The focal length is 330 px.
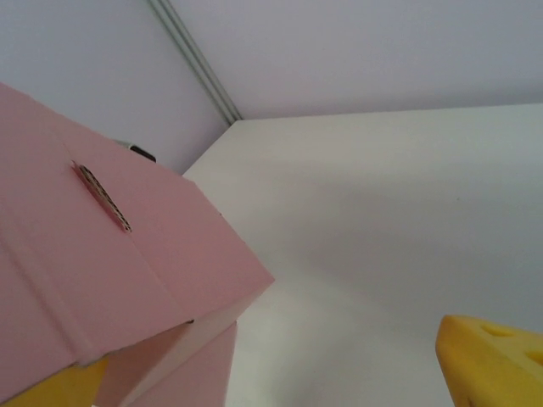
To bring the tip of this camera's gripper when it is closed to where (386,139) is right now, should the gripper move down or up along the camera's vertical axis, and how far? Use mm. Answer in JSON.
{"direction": "up", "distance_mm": 130}

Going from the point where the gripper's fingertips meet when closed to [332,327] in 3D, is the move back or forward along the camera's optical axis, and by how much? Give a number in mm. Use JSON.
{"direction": "forward", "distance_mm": 234}

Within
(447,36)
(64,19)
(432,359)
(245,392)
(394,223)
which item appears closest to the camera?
(432,359)

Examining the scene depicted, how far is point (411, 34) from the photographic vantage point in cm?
46.2

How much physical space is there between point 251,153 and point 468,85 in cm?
38.8

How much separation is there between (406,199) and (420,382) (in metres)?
0.203

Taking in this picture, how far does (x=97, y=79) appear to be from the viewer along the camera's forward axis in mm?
665

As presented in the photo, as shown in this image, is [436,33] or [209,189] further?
[209,189]

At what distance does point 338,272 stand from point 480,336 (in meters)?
0.298

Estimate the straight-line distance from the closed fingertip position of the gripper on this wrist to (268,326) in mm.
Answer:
291

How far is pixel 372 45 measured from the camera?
0.508m

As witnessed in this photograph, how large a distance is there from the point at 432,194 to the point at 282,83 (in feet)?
1.395

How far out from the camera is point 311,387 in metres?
0.297

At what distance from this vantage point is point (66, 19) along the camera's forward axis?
61.4 centimetres

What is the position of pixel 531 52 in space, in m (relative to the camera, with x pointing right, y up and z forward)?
(0.312, 0.181, 0.396)

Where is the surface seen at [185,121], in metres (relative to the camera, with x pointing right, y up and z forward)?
(-0.212, 0.197, 0.803)

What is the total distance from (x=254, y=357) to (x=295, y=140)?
39.6 cm

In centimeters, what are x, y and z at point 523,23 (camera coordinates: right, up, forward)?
(28.8, 20.7, 37.9)

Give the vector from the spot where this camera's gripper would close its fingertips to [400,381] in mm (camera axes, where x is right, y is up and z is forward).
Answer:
(102, -110, 173)

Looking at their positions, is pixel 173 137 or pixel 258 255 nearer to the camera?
pixel 258 255

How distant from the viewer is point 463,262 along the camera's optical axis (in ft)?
1.010

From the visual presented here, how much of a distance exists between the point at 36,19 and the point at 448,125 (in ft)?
2.329

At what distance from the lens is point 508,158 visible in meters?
0.361

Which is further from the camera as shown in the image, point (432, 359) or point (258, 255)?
point (258, 255)

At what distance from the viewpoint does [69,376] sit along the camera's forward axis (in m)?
0.077

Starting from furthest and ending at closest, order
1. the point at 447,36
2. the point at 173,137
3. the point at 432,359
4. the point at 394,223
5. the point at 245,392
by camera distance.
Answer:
1. the point at 173,137
2. the point at 447,36
3. the point at 394,223
4. the point at 245,392
5. the point at 432,359

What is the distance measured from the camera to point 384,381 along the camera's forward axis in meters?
0.272
